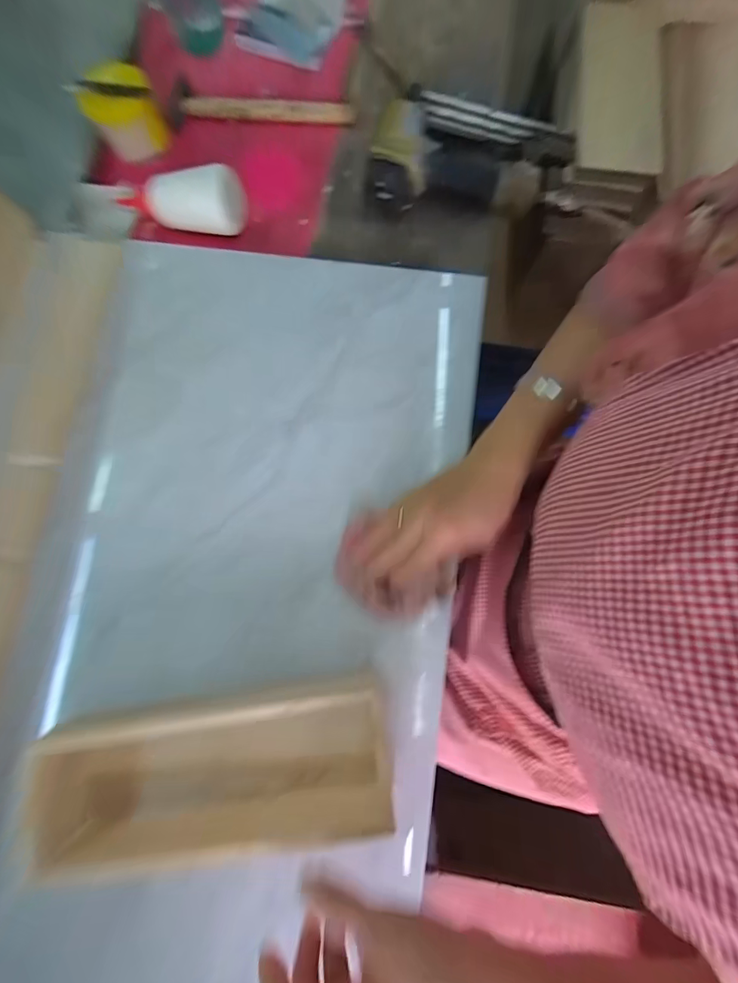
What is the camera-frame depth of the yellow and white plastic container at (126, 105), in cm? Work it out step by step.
Opposite edges: (100, 64), (144, 162)
Real size across the line of sight ≈ 13.2 cm
Apparent size = √((144 − 100)² + (162 − 64)²) = 107 px
Focal length ≈ 380 px
Distance = focal length × real size ÷ apparent size = 380 × 13.2 ÷ 107 = 46.9 cm
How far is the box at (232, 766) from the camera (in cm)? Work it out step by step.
Opposite edges: (23, 812), (392, 751)
Real size across the line of sight ≈ 31.6 cm
Apparent size = √((392 − 23)² + (812 − 751)²) = 374 px
Distance = focal length × real size ÷ apparent size = 380 × 31.6 ÷ 374 = 32.1 cm
